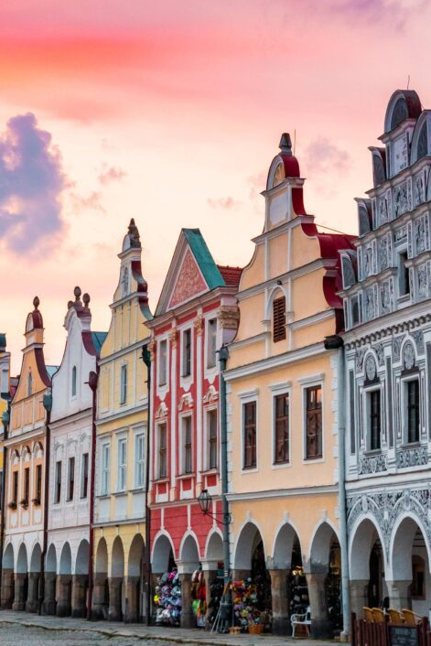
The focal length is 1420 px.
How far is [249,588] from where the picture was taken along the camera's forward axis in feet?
131

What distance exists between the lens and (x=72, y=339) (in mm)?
57698

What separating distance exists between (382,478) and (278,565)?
6.10m

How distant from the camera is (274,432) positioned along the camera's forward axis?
128 ft

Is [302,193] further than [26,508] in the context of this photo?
No

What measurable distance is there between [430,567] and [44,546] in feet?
102

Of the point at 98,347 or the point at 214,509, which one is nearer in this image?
the point at 214,509

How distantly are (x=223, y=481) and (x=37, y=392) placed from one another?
2181 cm

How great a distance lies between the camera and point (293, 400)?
38063 millimetres

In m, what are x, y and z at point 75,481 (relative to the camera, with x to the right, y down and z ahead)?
(-5.53, 6.27, 55.87)

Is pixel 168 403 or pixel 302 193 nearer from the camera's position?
pixel 302 193

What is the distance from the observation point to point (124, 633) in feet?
134

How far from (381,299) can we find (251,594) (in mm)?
10623

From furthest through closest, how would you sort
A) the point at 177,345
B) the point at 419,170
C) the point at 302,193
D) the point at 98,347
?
1. the point at 98,347
2. the point at 177,345
3. the point at 302,193
4. the point at 419,170

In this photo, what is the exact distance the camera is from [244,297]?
41.3 m

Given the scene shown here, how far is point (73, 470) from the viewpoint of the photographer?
56.8 meters

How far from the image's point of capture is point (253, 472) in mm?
40084

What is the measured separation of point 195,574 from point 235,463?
3991mm

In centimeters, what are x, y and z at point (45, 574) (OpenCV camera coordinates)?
(-704, 1040, 5857)

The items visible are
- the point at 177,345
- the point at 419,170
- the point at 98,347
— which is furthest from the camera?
the point at 98,347

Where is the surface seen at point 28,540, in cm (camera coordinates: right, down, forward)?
(-809, 942, 6135)

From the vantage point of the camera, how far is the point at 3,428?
67.3 meters

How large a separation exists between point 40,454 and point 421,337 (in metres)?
32.1
